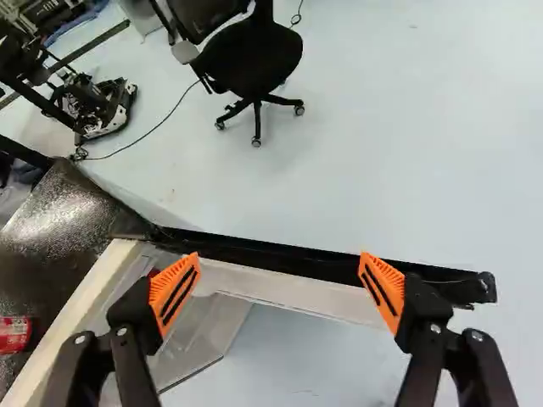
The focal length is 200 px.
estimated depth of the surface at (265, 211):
1.22 m.
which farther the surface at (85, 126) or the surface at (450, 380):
The surface at (85, 126).
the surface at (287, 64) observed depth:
1.00 m.
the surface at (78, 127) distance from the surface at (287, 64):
2.07 m.
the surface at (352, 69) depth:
1.48 m.
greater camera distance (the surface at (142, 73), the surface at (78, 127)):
The surface at (142, 73).
